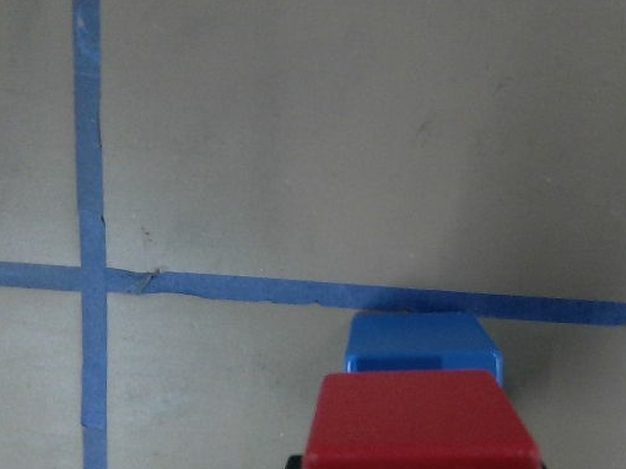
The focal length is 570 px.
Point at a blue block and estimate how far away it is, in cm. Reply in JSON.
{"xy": [422, 345], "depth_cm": 18.5}
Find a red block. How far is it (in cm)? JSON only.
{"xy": [422, 457], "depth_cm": 11.9}
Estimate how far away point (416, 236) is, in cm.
22.0
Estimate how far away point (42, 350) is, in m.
0.228
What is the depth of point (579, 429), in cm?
23.4
